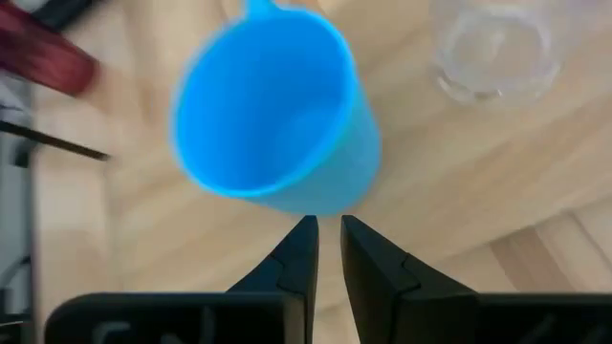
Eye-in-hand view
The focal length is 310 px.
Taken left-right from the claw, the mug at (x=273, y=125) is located 32 mm to the left.
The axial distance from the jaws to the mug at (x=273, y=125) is 110 mm.
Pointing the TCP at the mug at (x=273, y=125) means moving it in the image up.
